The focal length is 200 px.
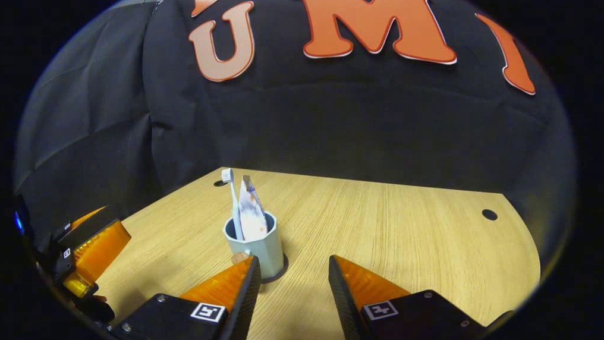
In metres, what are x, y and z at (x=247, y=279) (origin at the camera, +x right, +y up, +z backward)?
(-0.034, -0.080, -0.101)

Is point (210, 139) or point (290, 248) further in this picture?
point (210, 139)

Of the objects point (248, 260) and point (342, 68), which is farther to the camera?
point (342, 68)

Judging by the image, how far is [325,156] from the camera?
1.816ft

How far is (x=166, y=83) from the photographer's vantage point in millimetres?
545

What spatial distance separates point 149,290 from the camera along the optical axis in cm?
18.1

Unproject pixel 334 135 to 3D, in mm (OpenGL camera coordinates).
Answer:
(89, 104, -500)

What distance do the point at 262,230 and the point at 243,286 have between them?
0.436ft

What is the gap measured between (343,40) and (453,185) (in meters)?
0.53

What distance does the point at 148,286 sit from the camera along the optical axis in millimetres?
191

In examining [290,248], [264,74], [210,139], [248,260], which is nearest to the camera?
[248,260]

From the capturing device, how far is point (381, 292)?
0.267 ft

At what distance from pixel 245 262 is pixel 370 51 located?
46.8cm

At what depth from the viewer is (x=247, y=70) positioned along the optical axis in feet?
1.49

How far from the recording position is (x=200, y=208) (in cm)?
46.4

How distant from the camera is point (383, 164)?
50.1 cm

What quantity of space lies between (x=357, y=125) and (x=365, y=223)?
0.878 ft
